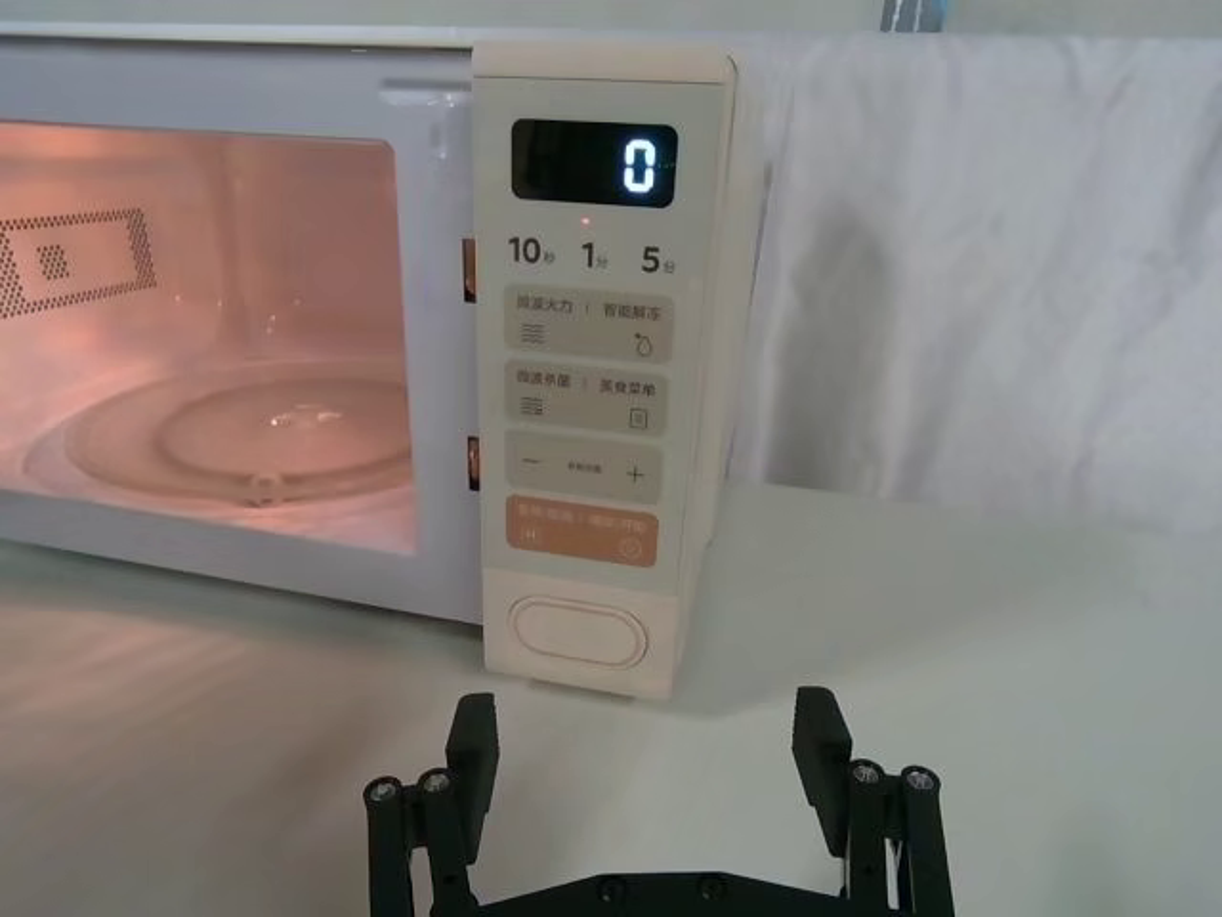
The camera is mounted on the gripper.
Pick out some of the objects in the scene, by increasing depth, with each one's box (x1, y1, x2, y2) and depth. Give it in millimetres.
white microwave oven: [0, 36, 762, 697], 267 mm
glass turntable plate: [65, 363, 411, 506], 448 mm
white curtain: [731, 36, 1222, 529], 545 mm

